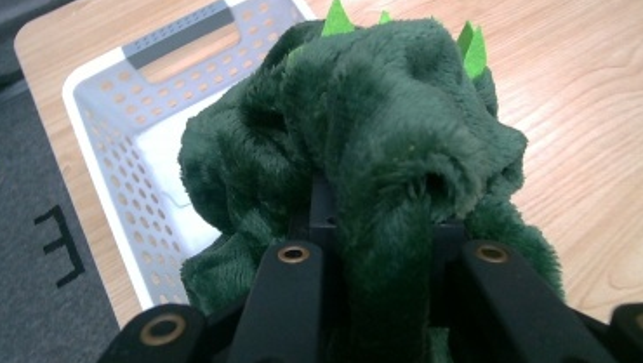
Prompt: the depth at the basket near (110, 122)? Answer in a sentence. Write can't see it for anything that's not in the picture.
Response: Relative to the camera, the basket near (110, 122) sits at a depth of 28.3 cm.

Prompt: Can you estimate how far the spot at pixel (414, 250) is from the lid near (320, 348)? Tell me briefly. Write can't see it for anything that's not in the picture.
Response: can't see it

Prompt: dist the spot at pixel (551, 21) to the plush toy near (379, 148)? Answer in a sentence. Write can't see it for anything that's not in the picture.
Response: The segment joining the spot at pixel (551, 21) and the plush toy near (379, 148) has a length of 35.2 cm.

